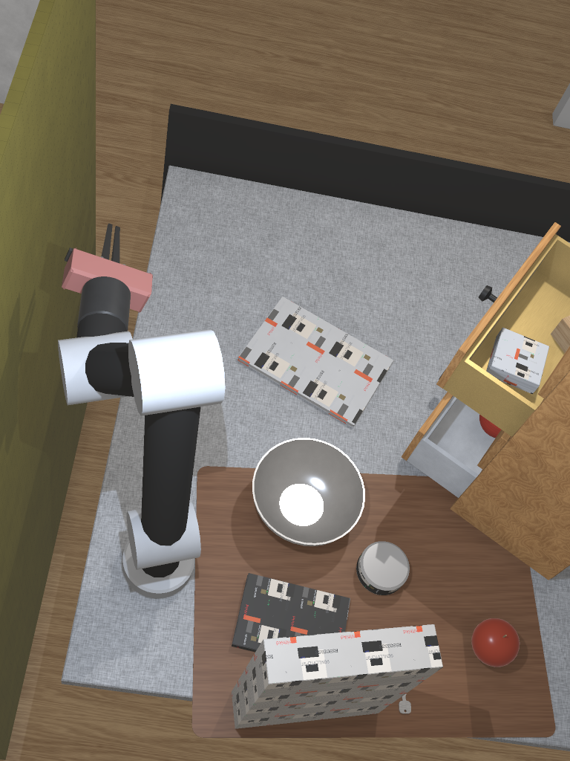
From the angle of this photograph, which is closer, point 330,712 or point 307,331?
point 330,712

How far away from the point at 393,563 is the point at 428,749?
103.0cm

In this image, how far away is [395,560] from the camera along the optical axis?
1.56 meters

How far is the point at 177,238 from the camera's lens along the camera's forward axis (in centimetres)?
185.5

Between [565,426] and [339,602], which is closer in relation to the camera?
[565,426]

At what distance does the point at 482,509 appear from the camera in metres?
1.60

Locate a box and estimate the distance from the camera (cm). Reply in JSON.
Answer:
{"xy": [333, 675], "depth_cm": 116.1}

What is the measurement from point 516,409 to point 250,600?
520 millimetres

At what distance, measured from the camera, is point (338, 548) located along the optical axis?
1.59 meters

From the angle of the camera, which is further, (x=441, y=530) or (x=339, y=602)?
(x=441, y=530)

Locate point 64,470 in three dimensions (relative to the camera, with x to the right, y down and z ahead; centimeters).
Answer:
(-56.1, 22.9, 237.1)

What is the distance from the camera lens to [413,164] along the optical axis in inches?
73.87

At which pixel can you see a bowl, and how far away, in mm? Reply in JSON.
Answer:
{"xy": [308, 492], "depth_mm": 1627}

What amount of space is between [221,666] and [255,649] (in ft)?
0.19

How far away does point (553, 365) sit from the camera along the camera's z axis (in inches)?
60.16

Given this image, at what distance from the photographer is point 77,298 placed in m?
2.06

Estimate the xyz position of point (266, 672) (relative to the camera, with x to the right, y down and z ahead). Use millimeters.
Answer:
(-23, 362, 1156)

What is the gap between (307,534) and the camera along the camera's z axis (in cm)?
158.1

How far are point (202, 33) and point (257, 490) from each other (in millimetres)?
2431
